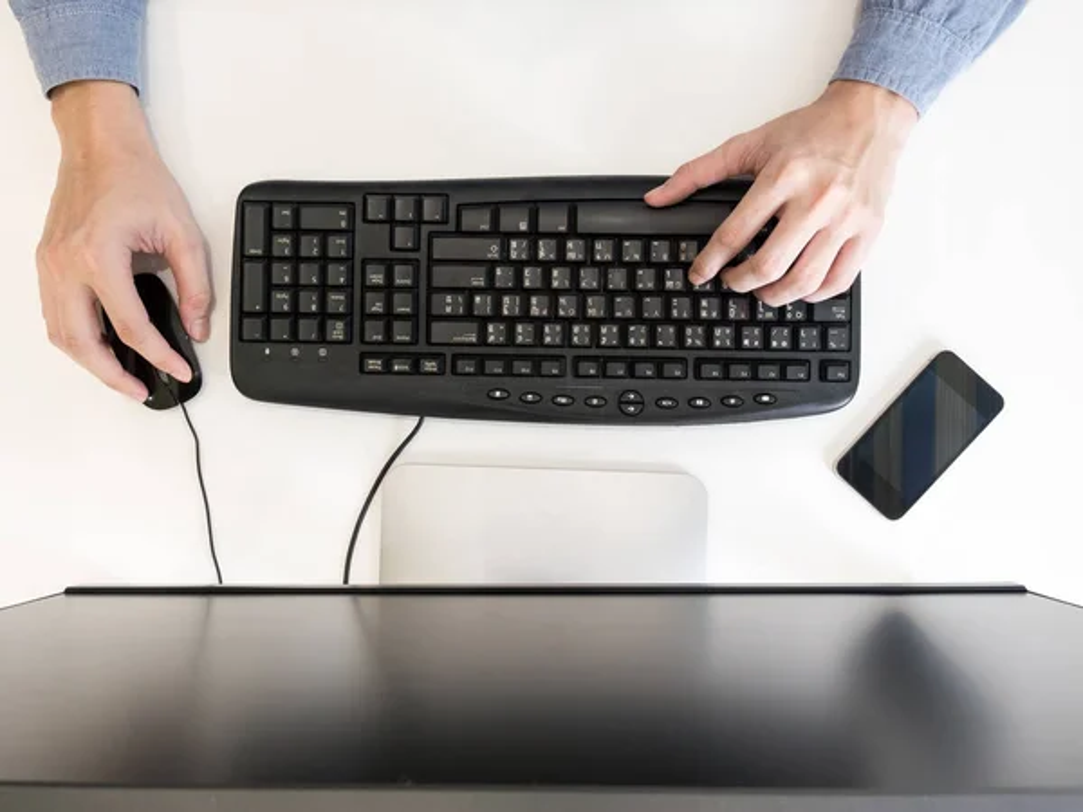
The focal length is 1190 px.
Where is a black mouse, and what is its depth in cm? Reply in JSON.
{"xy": [175, 340], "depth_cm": 86.4}
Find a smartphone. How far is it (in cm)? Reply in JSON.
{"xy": [919, 435], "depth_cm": 87.0}
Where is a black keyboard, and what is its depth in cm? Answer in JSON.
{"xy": [518, 307], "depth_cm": 83.9}
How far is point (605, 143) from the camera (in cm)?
87.5
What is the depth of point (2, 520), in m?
0.868
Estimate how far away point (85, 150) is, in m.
0.843
